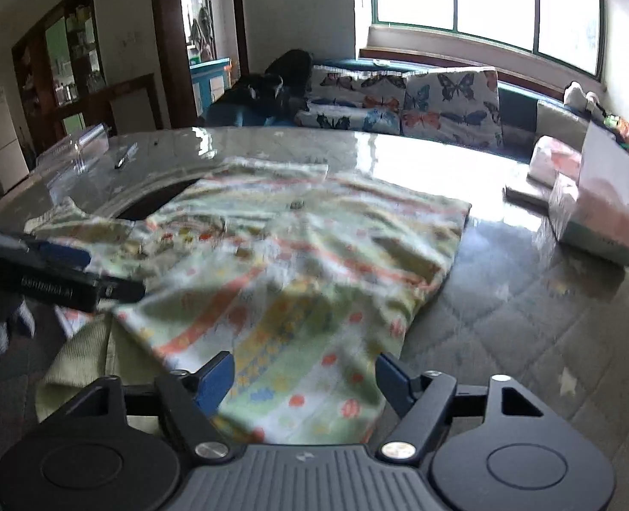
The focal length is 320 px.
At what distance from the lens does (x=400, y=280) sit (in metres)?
0.234

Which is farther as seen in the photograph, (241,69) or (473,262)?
(241,69)

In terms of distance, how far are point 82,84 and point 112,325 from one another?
3296 millimetres

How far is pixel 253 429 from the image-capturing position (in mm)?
141

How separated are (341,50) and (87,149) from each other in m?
1.813

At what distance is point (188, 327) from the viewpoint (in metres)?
0.201

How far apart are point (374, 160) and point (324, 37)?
1.843 meters

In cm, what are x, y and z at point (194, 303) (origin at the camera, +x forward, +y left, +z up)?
(21.4, 8.5, -3.3)

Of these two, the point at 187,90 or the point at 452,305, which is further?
the point at 187,90

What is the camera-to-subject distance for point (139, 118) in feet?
8.280

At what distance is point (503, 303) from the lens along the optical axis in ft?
0.734

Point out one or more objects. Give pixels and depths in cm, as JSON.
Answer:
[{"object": "cardigan", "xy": [305, 258], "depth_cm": 26.1}]

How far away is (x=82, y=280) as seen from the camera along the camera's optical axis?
0.473ft

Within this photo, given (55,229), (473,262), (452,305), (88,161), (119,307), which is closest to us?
(119,307)

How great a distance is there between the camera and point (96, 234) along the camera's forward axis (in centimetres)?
31.9

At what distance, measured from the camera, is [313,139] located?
0.528 m

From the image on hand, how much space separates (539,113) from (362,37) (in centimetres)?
130.7

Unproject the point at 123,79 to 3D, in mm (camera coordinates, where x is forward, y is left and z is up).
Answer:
(2296, 1793, 1734)
